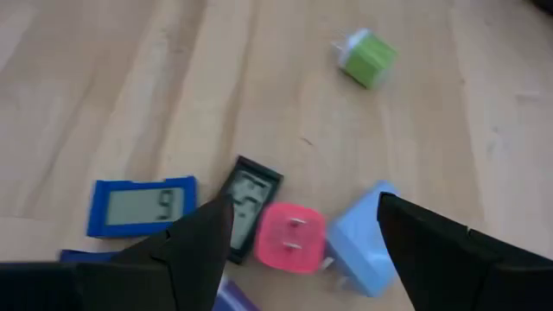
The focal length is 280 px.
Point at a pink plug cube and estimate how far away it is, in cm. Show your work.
Position in the image: (292, 238)
Edge pixels: (257, 229), (325, 246)
Span in pixels = sqrt((325 - 257)**2 + (246 - 229)**2) = 70 px
Physical span ~ 3.6 cm
Depth = focal length * physical span / span in pixels = 280 * 3.6 / 70 = 14.4 cm
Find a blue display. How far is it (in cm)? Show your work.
Position in the image: (143, 207)
Edge pixels: (89, 210), (197, 205)
Span in pixels = sqrt((197 - 89)**2 + (210 - 205)**2) = 108 px
Physical span ~ 6.2 cm
Depth = focal length * physical span / span in pixels = 280 * 6.2 / 108 = 16.1 cm
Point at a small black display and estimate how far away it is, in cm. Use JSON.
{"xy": [251, 201], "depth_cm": 17.3}
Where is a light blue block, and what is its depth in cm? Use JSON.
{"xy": [367, 246], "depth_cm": 15.7}
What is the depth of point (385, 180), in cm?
19.8
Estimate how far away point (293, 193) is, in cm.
19.0
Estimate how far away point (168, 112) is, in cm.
20.7
